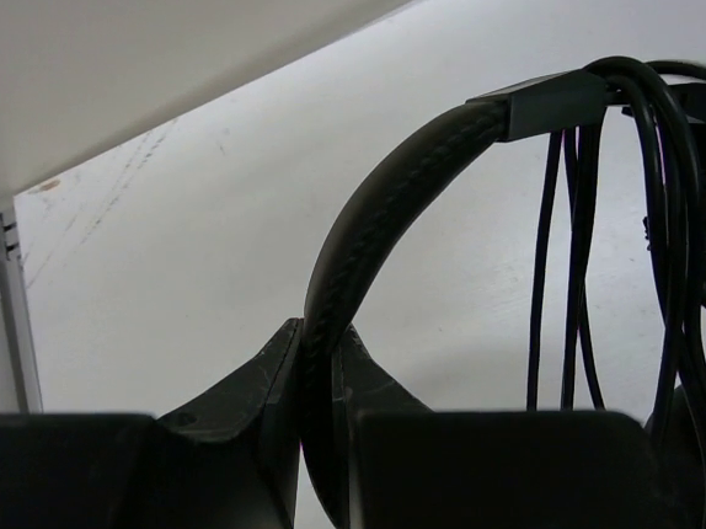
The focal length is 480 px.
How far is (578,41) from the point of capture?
1.520ft

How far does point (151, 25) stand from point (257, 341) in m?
0.318

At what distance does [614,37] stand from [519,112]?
438 mm

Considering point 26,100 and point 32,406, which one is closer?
point 26,100

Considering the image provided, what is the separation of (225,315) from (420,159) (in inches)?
16.62

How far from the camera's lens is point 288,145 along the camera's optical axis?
20.42 inches

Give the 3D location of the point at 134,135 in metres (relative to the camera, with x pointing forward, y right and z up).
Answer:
(0.584, -0.267, 0.157)

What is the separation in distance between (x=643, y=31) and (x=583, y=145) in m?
0.421

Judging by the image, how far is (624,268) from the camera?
0.415m

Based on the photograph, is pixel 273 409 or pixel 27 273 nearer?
pixel 273 409

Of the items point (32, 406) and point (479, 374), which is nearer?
point (479, 374)

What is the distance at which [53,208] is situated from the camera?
1.910ft

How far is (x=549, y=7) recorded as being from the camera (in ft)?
1.565

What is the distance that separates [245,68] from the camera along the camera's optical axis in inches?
21.32

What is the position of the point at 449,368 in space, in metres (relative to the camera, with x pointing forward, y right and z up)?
(0.434, 0.087, -0.094)

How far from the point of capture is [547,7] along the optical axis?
477 millimetres

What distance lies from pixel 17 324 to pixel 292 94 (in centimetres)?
46.1

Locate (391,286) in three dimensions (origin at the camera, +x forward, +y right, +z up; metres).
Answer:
(0.462, 0.037, -0.021)

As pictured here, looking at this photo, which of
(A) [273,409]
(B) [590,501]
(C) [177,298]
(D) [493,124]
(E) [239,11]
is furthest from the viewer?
(C) [177,298]

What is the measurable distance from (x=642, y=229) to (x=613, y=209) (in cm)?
2.9

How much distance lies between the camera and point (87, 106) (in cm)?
51.5

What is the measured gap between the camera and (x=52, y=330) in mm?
550

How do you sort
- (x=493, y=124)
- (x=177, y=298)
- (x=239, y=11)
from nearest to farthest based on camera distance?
(x=493, y=124) < (x=239, y=11) < (x=177, y=298)
